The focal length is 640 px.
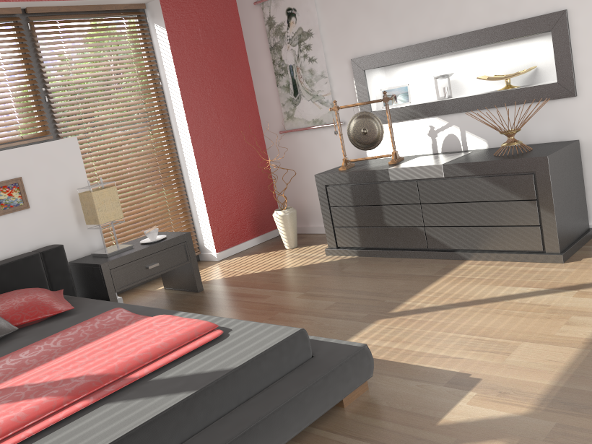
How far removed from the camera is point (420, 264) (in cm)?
405

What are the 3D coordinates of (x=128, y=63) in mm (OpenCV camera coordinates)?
(-1290, -1227, 4939)

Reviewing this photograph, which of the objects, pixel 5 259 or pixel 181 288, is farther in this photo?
pixel 181 288

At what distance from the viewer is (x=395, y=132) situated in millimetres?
4729

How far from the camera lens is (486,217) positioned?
3.80 m

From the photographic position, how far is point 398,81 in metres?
4.88

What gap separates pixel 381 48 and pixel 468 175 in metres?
1.32

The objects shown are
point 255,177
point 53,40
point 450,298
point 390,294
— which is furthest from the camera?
point 255,177

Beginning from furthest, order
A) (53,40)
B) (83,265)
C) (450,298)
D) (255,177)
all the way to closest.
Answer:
1. (255,177)
2. (53,40)
3. (83,265)
4. (450,298)

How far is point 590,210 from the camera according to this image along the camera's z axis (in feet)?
12.9

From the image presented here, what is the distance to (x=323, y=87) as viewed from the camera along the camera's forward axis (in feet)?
16.5

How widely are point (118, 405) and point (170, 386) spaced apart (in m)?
0.17

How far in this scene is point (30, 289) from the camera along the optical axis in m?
3.45

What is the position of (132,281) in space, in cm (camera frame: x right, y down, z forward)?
(-103, 37, 406)

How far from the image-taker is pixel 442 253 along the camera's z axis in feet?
13.3

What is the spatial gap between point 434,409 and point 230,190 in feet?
11.0

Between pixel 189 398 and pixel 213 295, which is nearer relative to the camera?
pixel 189 398

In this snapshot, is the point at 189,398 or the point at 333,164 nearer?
the point at 189,398

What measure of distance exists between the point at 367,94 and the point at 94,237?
222 centimetres

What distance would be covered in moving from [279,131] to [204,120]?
685mm

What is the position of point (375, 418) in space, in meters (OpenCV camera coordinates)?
(0.29, 0.71, 2.33)

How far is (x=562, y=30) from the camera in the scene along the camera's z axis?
12.3 ft

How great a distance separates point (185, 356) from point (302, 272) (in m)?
2.03
